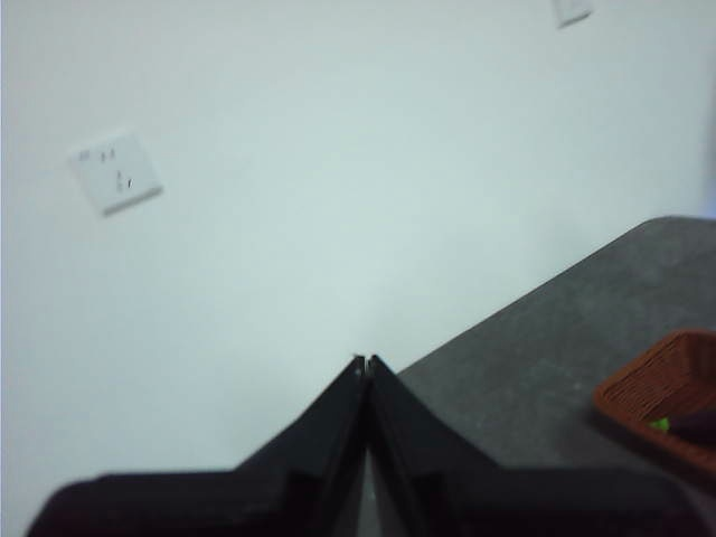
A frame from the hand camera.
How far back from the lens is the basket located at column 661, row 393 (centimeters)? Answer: 66.4 centimeters
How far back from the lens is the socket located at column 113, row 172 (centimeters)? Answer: 70.2 centimeters
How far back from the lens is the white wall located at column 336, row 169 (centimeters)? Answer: 83.0 centimeters
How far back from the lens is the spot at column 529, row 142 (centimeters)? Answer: 97.0 centimeters
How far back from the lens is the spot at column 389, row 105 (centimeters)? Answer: 84.4 centimeters
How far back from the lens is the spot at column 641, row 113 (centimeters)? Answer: 107.0 centimeters
